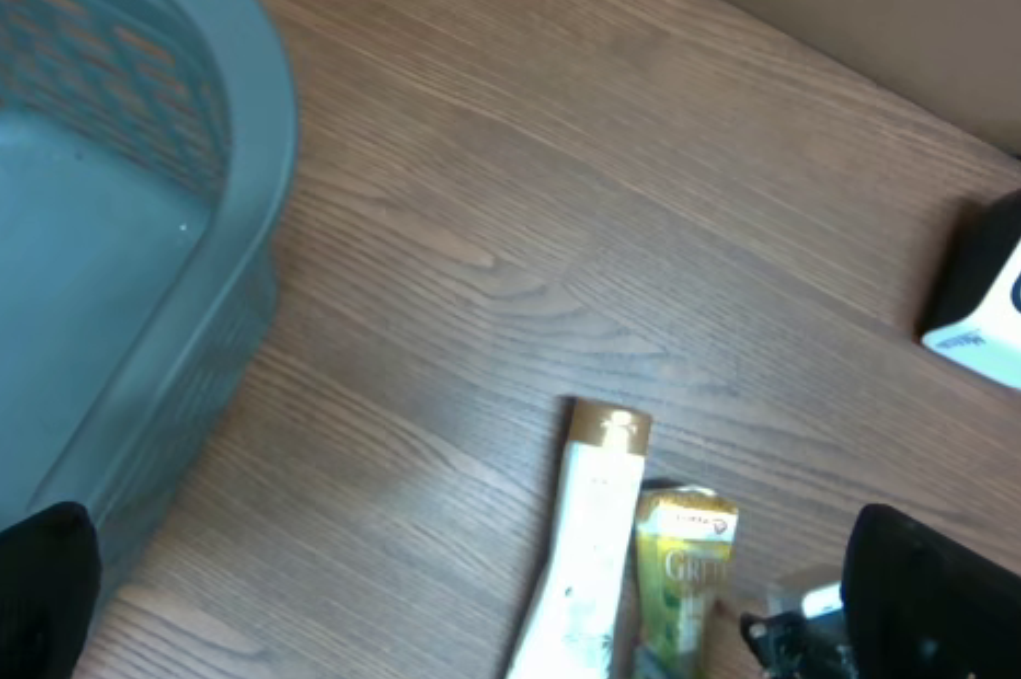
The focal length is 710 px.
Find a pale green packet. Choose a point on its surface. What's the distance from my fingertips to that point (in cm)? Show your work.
Where the fingertips would meet: pixel (452, 546), depth ~ 9.5 cm
Pale green packet: pixel (686, 518), depth ~ 42.3 cm
Forward = object depth - fingertip depth = 42.3 - 9.5 = 32.8 cm
Right of the fingertips ~ 13.6 cm
Down from the fingertips ~ 9.9 cm
Total distance = sqrt(forward**2 + right**2 + down**2) = sqrt(32.8**2 + 13.6**2 + 9.9**2) = 36.9 cm
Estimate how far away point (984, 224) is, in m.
0.48
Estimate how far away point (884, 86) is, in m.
0.52
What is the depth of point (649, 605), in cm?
41.9
